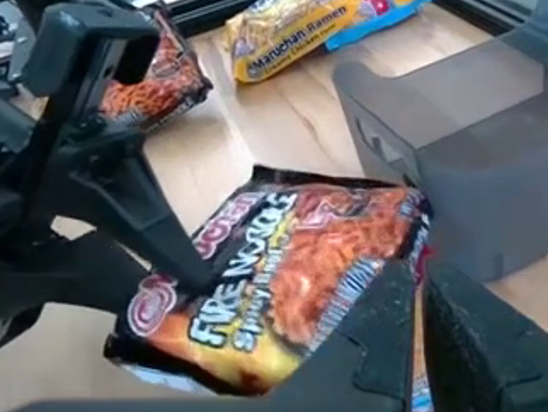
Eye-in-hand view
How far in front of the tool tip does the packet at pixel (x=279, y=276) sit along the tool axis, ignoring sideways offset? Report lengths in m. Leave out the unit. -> 0.102
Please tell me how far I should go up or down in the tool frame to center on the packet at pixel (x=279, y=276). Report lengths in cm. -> down: 5.2
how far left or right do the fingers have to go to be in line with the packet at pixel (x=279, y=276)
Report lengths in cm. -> left: 4.1
